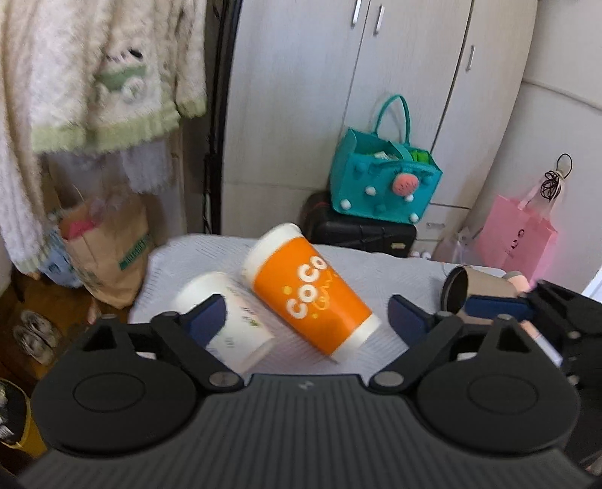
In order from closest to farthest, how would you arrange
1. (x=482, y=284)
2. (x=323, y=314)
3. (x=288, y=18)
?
(x=323, y=314) → (x=482, y=284) → (x=288, y=18)

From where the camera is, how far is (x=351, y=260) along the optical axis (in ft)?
1.298

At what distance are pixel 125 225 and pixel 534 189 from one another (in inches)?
53.87

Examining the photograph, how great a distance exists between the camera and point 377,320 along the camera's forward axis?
0.248 metres

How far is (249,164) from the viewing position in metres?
0.848

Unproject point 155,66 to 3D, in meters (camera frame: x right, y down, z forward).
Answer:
(-0.283, -0.312, 0.407)

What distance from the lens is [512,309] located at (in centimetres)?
15.6

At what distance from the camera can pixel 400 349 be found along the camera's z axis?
287mm

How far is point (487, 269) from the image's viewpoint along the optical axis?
0.440 meters

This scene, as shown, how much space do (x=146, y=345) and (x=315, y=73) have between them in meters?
0.795

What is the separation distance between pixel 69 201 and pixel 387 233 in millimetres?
1298

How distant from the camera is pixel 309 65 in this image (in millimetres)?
686

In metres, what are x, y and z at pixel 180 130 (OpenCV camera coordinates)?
(-0.435, -0.354, 0.869)

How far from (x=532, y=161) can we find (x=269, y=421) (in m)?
1.163

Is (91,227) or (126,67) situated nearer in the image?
(126,67)

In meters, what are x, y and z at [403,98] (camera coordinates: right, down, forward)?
(0.289, -0.391, 0.721)

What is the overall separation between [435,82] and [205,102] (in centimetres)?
70.6

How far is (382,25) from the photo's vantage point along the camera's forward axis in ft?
2.048

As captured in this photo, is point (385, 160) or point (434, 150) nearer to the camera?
point (385, 160)

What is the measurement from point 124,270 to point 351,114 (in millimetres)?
877

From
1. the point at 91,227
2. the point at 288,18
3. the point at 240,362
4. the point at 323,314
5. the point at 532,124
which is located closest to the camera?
the point at 240,362

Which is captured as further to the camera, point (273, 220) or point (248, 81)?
point (273, 220)

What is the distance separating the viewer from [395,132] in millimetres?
831
